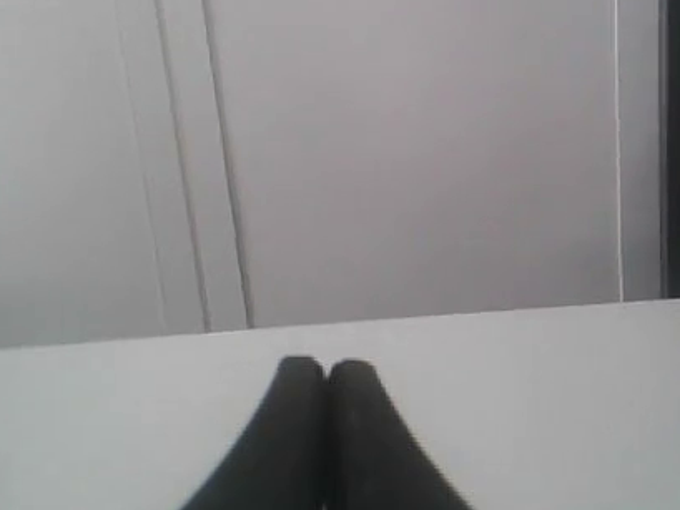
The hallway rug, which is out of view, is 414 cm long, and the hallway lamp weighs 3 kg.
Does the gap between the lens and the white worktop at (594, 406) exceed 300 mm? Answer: Yes.
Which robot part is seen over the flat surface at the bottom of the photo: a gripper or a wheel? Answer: Gripper
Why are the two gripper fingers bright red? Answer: They aren't red; both fingers are dark, almost black.
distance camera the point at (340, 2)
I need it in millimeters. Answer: 1028 mm.
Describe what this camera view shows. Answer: Two dark gripper fingers point over a plain white surface with nothing resting on it. Behind it are pale grey upright panels with vertical lines, and a dark strip runs down the right edge.
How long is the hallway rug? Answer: 414 cm
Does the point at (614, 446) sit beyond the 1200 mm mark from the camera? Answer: No.
